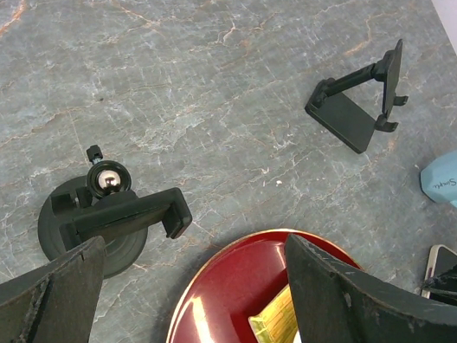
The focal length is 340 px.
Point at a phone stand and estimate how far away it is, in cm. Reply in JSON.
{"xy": [329, 106], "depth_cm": 50.9}
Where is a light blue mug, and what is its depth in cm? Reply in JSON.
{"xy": [447, 177], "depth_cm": 49.0}
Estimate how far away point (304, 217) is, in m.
0.455
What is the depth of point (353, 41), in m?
0.575
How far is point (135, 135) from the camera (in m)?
0.407
